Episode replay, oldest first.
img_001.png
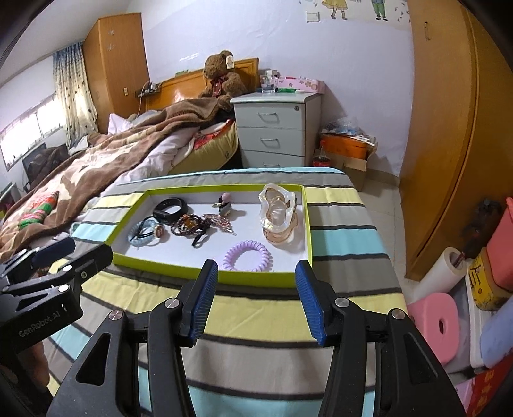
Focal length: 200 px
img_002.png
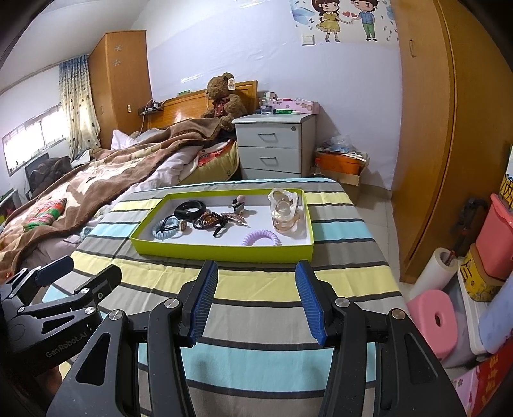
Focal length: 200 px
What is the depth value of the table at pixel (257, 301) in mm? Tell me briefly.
Somewhere near 206 millimetres.
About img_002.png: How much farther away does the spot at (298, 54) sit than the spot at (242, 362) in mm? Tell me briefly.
Roughly 873 millimetres farther from the camera.
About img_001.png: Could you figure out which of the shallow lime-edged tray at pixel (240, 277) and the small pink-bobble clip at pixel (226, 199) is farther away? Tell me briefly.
The small pink-bobble clip is more distant.
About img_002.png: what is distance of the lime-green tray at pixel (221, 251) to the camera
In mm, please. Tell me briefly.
Around 248 millimetres.
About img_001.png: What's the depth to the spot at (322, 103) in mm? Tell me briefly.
Roughly 1101 millimetres from the viewpoint.
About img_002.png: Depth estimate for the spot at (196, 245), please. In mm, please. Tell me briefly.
246 millimetres from the camera.
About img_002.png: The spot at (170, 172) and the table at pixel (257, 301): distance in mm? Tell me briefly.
730 millimetres
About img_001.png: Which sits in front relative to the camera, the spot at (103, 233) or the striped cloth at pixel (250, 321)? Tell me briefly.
I'd say the striped cloth at pixel (250, 321).
